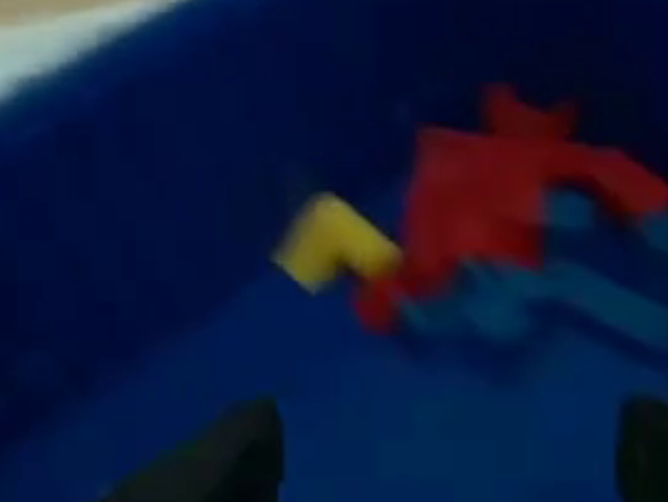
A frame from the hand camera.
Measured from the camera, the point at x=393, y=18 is 49 centimeters away.
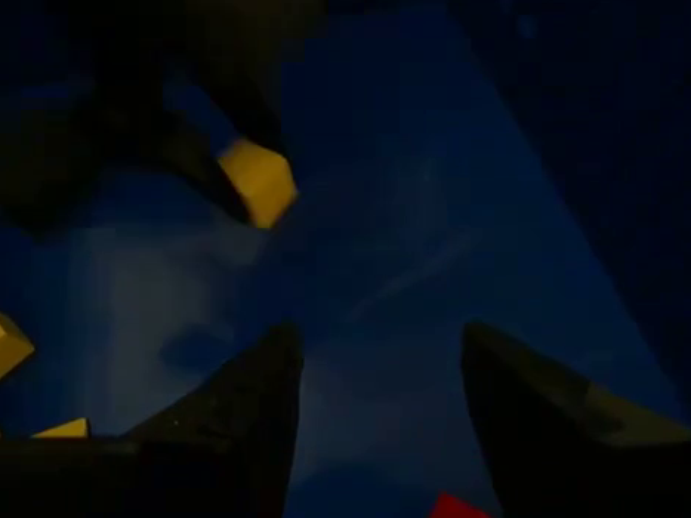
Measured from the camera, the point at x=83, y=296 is 29 centimeters away.
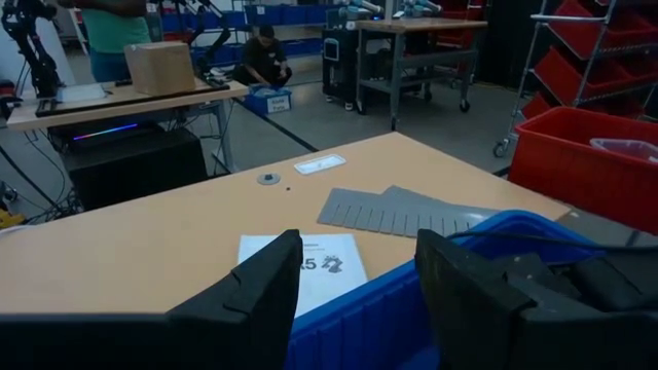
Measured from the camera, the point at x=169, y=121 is 209 centimeters away.
